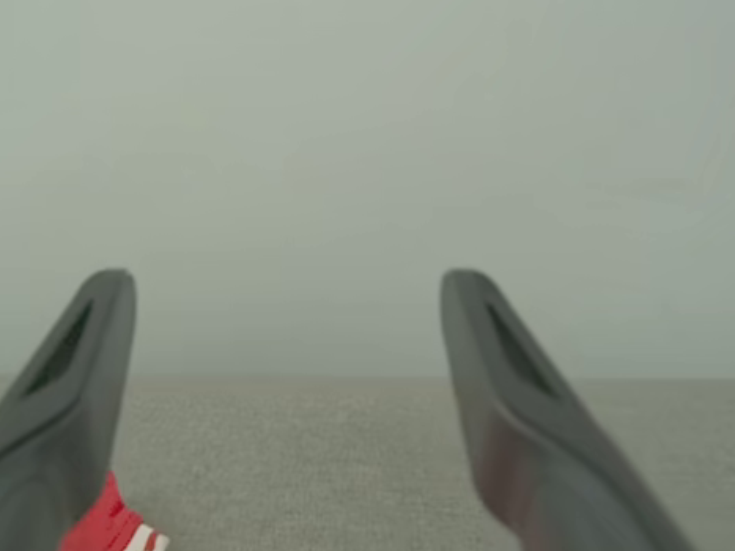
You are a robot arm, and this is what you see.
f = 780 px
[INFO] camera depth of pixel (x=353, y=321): 67 cm
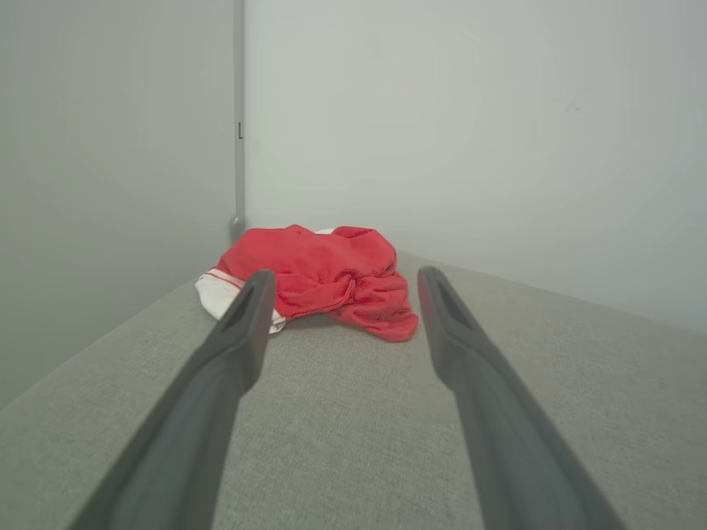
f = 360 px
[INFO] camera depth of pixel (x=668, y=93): 52 cm
